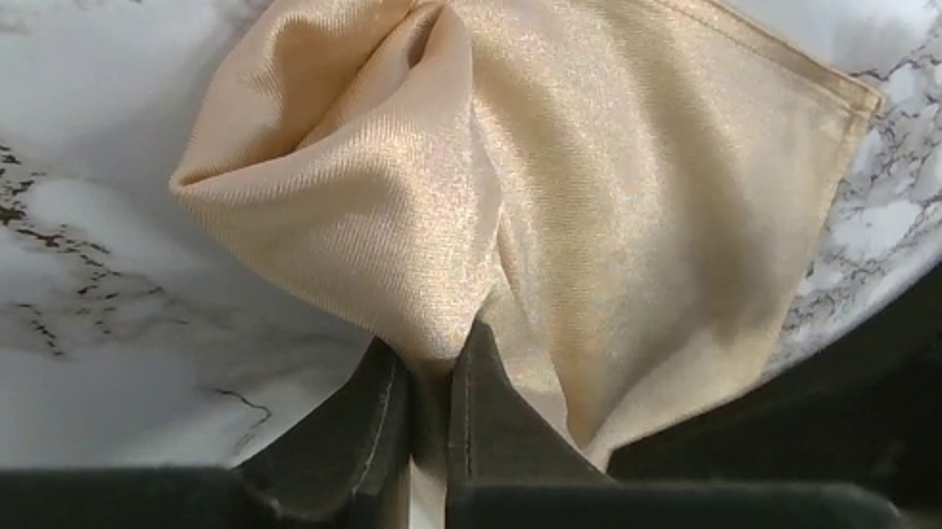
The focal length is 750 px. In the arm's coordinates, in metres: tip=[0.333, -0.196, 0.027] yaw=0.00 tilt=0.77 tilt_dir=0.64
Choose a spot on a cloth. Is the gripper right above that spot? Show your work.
Cloth: pixel (490, 117)
Where the gripper would land: (404, 316)
Offset right in the image ≈ 0.023 m
Offset up in the image ≈ 0.039 m
Image right, in the arm's axes = (cos(yaw), sin(yaw)) = (cos(0.00), sin(0.00)) = (1.000, 0.000)
Image up, in the arm's axes = (-sin(yaw), cos(yaw)) = (0.000, 1.000)
Move = offset right × image right + offset up × image up = 0.023 × (1.000, 0.000) + 0.039 × (0.000, 1.000) = (0.023, 0.039) m
New position = tip + move = (0.333, -0.196) + (0.023, 0.039) = (0.356, -0.157) m
Length of the move = √(0.023² + 0.039²) = 0.045 m
Lined up (within 0.02 m)? 0.045 ≥ 0.02, so no
